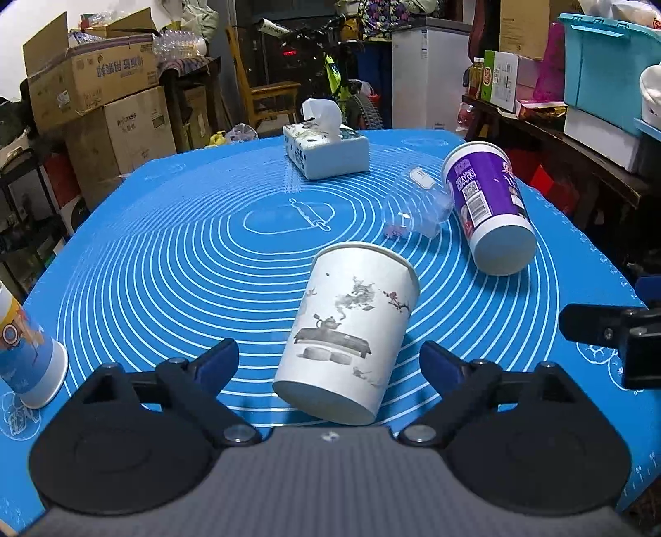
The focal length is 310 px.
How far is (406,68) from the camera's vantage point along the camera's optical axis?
53.18 inches

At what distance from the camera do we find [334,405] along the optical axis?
0.390 ft

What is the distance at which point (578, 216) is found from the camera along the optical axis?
547 mm

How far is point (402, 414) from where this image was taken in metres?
0.143

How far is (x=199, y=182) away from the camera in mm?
410

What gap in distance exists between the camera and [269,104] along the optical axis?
1.907 m

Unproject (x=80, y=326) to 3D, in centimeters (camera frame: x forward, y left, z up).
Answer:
(19.6, 21.3, -4.8)

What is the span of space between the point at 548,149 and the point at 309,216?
82.4 centimetres

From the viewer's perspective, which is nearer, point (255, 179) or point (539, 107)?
point (255, 179)

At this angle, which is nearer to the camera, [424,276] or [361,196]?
[424,276]

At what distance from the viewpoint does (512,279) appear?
21.4 cm

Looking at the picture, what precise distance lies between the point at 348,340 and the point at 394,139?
18.80 inches

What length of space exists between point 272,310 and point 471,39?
4.391 feet

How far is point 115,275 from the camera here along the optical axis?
24.9 centimetres

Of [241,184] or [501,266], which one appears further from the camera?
[241,184]

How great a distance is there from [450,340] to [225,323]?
14.7cm

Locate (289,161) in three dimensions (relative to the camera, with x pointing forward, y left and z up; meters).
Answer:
(0.437, 0.061, 0.162)

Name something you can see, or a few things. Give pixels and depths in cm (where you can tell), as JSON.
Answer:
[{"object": "tissue box", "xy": [326, 151], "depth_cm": 35.2}, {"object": "blue mat", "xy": [165, 256], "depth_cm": 26.6}, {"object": "blue-and-orange cup", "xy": [25, 355]}, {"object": "white paper cup", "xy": [349, 331], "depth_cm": 12.4}]
